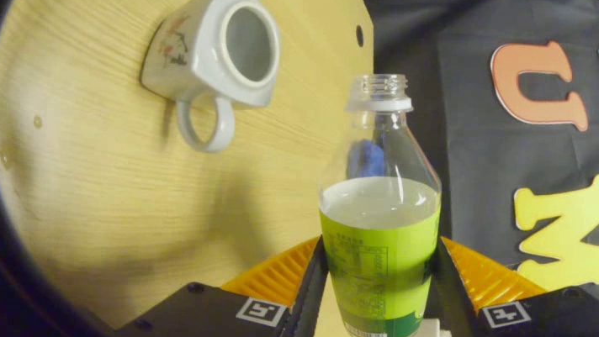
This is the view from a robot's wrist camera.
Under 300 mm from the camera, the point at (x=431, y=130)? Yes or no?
No

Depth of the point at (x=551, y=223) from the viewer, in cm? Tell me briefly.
The point at (x=551, y=223) sits 43.2 cm from the camera.

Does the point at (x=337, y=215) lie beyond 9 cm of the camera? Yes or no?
Yes

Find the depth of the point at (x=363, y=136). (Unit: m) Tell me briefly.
The z-distance from the camera to the point at (x=363, y=136) is 0.117 m.

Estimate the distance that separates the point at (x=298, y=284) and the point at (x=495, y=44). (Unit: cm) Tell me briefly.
Taking depth into account, the point at (x=298, y=284) and the point at (x=495, y=44) are 86.5 cm apart.

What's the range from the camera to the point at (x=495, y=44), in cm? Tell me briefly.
Relative to the camera, the point at (x=495, y=44) sits at a depth of 55.7 cm.

